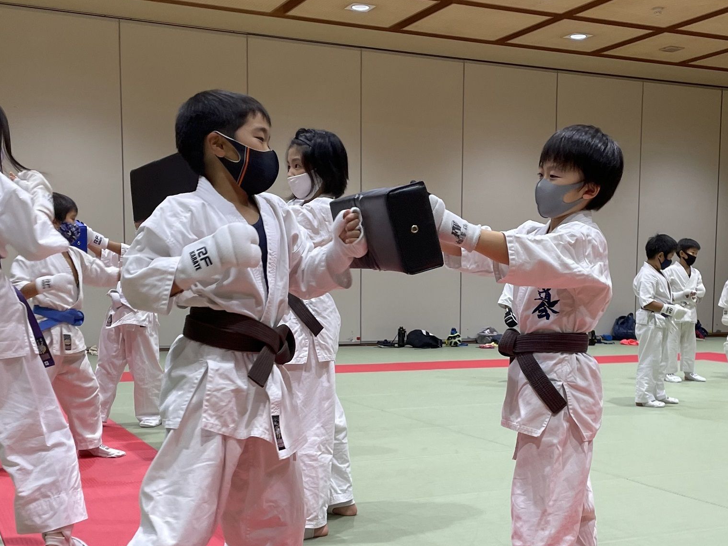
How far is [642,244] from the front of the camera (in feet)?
50.7

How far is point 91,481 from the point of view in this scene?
4.75 m

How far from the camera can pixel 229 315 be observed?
7.59 feet

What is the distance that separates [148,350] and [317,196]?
9.59 ft

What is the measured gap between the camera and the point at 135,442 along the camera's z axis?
5856mm

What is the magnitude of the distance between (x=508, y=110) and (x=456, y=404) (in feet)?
26.6

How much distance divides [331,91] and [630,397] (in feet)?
23.2

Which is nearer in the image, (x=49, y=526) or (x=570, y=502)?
(x=570, y=502)

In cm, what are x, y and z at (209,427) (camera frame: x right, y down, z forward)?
(-37, 37, 224)

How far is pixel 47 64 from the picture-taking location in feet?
39.8

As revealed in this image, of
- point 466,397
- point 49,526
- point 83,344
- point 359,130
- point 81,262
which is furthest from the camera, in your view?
point 359,130

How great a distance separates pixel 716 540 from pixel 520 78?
1197 centimetres

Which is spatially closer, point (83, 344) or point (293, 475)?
point (293, 475)

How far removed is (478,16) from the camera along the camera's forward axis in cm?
1212

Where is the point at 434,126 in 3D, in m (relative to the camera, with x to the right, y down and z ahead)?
(1.07, -2.18, 14.22)

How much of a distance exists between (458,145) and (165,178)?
218 inches

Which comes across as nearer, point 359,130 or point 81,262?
point 81,262

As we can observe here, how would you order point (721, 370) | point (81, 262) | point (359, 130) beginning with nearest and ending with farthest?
point (81, 262) → point (721, 370) → point (359, 130)

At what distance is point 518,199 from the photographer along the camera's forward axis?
14.7m

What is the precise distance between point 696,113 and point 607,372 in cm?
743

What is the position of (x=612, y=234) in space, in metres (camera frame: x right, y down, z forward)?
(4.09, -0.62, 15.21)

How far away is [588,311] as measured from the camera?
259 centimetres

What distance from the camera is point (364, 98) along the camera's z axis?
1379 centimetres
